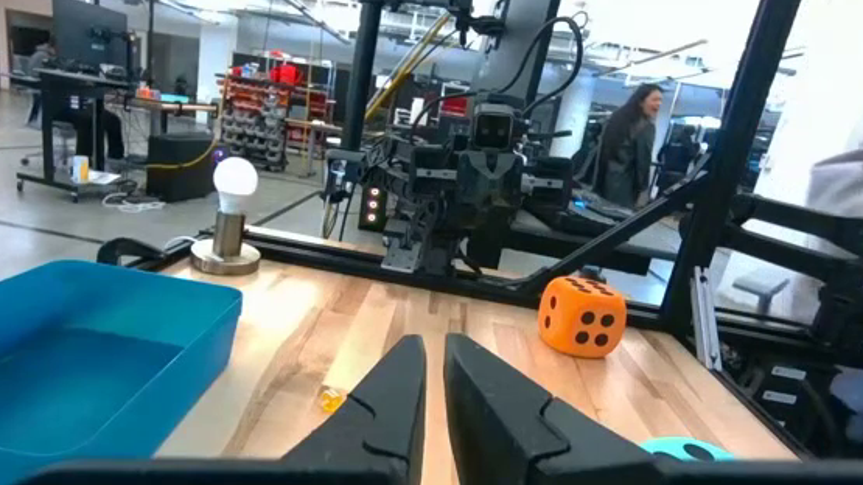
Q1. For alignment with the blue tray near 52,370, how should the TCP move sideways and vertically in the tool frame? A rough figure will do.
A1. left: 29 cm, down: 17 cm

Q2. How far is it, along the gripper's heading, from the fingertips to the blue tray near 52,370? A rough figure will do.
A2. 26 cm

